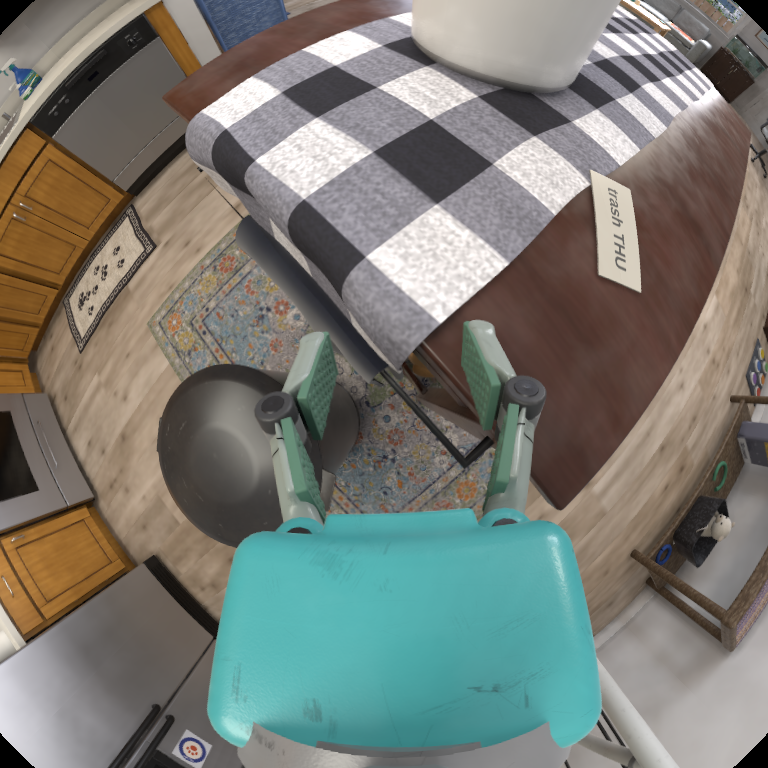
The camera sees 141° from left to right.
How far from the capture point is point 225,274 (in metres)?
1.121

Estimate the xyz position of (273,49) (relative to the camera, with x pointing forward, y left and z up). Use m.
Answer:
(0.184, 0.121, 0.367)

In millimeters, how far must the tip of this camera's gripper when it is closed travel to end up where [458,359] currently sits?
57

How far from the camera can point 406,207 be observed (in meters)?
0.179

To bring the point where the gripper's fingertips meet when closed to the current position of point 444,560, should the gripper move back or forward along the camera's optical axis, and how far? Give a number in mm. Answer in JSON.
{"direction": "back", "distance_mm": 88}

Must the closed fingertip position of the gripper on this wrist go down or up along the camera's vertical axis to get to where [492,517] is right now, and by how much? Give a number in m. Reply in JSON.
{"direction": "down", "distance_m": 0.041}

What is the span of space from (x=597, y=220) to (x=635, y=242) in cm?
4.1

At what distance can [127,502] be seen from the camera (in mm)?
1135

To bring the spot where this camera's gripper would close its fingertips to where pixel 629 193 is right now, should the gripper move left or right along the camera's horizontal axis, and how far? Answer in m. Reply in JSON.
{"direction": "right", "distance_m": 0.203}

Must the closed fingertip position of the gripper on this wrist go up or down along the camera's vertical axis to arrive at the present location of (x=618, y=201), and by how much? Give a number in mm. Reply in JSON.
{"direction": "up", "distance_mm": 139}

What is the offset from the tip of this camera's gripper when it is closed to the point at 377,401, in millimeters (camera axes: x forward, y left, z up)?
(969, 29, -72)

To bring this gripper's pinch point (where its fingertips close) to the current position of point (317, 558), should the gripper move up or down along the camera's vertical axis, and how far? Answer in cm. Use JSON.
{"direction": "down", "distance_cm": 4.2}

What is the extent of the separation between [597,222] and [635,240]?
1.61 inches

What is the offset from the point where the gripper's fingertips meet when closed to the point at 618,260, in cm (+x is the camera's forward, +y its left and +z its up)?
(3.8, -16.8, 8.2)

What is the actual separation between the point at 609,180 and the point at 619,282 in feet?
0.318

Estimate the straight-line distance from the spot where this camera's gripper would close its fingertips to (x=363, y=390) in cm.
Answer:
97.4

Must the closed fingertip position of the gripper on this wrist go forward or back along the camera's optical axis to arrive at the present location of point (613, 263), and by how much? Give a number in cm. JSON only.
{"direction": "forward", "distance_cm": 3.8}

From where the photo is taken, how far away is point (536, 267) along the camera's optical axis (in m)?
0.178

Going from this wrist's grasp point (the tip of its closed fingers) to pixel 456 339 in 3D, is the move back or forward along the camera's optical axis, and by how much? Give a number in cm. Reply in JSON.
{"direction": "forward", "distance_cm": 4.3}

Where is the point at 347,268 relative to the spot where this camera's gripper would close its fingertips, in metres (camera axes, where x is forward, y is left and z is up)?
(0.044, 0.028, 0.060)
